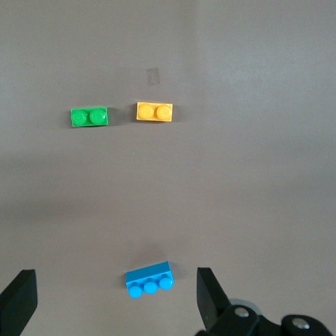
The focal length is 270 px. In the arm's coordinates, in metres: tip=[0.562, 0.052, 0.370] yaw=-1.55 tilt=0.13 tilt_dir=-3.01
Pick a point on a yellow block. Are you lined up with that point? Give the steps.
Yellow block: at (154, 111)
Going straight down, the gripper lands at: (126, 161)
Error right in the picture ≈ 0.052 m
Error up in the picture ≈ 0.094 m
Picture right, in the arm's axes = (cos(yaw), sin(yaw)) = (cos(-1.55), sin(-1.55)) = (0.021, -1.000)
Picture up, in the arm's axes = (-sin(yaw), cos(yaw)) = (1.000, 0.021)
Move = error right * picture right + error up * picture up = 0.052 * (0.021, -1.000) + 0.094 * (1.000, 0.021) = (0.095, -0.050) m
Target = tip + move = (0.562, 0.052) + (0.095, -0.050) = (0.657, 0.002) m
Length of the move = sqrt(0.095^2 + (-0.050)^2) = 0.107 m
Lined up (within 0.02 m)? 0.107 >= 0.02, so no
